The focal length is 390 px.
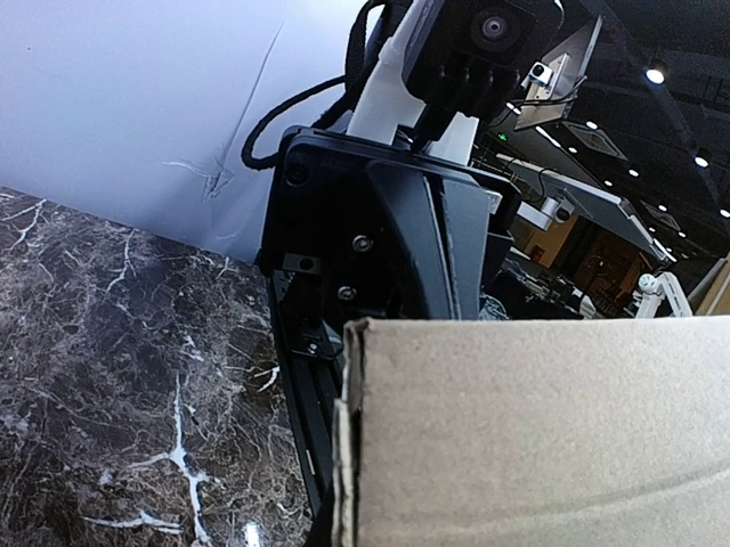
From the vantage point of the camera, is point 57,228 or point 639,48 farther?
point 639,48

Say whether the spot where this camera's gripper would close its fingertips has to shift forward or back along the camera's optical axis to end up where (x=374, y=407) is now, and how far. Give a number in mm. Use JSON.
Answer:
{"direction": "back", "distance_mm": 40}

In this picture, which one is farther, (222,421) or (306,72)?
(306,72)

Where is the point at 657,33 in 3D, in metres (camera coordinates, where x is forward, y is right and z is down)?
(2.146, 2.535, -2.032)

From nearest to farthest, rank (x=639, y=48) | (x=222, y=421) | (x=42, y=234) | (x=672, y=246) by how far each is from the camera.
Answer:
(x=222, y=421)
(x=42, y=234)
(x=639, y=48)
(x=672, y=246)

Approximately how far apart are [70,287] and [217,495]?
0.972ft

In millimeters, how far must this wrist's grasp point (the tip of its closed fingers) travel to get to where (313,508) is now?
247

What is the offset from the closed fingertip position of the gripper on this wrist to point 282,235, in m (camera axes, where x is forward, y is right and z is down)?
(0.055, -0.030, -0.069)

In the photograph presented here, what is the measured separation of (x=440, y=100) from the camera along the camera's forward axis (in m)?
0.115

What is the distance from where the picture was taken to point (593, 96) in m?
3.842

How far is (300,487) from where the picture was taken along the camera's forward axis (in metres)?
0.307

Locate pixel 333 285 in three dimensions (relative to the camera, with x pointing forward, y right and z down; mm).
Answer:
(144, -8, 4)

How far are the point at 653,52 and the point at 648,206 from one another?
10.379 feet

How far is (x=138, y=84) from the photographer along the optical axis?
0.529 metres

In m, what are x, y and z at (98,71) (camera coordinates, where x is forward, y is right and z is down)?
(0.495, -0.430, -0.343)

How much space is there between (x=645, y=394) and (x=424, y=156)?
0.119 meters

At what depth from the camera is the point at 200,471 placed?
272 millimetres

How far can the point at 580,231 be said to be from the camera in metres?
4.193

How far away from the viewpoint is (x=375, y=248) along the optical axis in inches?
5.16

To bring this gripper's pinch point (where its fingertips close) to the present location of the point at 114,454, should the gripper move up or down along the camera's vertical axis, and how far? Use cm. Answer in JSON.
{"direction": "down", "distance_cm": 8.4}

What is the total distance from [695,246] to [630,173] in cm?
157.1

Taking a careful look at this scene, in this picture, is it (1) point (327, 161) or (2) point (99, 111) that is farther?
(2) point (99, 111)

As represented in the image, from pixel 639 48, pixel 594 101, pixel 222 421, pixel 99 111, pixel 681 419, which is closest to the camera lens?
pixel 681 419

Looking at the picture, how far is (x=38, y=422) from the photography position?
22.1cm

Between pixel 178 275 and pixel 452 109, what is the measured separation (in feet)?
1.617

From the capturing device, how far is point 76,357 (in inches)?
11.79

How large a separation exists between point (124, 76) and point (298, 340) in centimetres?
51.8
